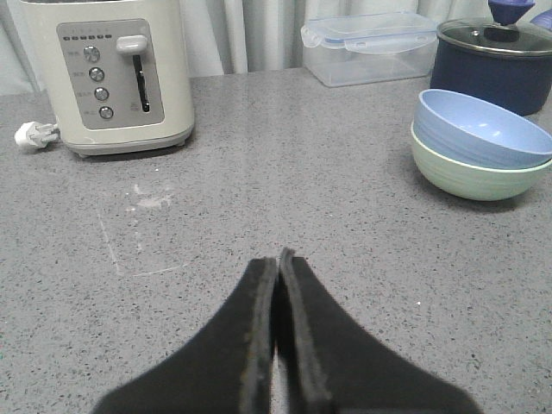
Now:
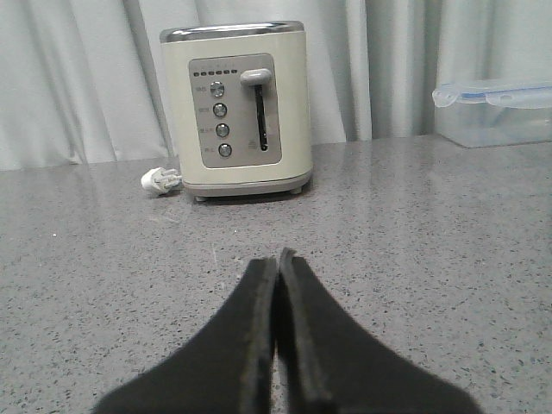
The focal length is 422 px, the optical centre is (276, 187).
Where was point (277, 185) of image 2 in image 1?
[161, 142]
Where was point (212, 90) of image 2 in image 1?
[86, 55]
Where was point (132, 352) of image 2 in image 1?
[55, 329]
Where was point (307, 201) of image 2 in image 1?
[191, 154]
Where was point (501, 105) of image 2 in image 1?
[356, 51]
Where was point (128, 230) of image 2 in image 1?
[14, 198]
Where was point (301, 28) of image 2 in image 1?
out of view
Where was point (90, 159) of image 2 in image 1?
out of view
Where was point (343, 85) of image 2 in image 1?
[218, 17]
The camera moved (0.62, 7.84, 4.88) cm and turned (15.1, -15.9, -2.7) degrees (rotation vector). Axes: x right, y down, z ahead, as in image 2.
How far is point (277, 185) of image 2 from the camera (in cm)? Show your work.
In image 1: (161, 142)
Lens distortion: small
Without the rotation = (161, 142) rotated by (-15.1, 15.9, 2.7) degrees = (281, 252)
Parallax in y = 252 − 185 = 67 px
Pixels from centre = 252 − 187 = 65 px
Depth = (focal length × move down − pixels from centre × move ahead) ÷ parallax = (422 × 7.84 − 65 × 4.88) ÷ 67 = (3308.48 − 317.2) ÷ 67 = 2991.28 ÷ 67 = 44.6 cm
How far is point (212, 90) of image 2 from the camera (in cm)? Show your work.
In image 1: (86, 55)
Lens distortion: small
Without the rotation = (86, 55) rotated by (-15.1, 15.9, 2.7) degrees = (223, 171)
Parallax in y = 171 − 90 = 81 px
Pixels from centre = 171 − 187 = -16 px
Depth = (focal length × move down − pixels from centre × move ahead) ÷ parallax = (422 × 7.84 − (-16) × 4.88) ÷ 81 = (3308.48 − (-78.08)) ÷ 81 = 3386.56 ÷ 81 = 41.8 cm
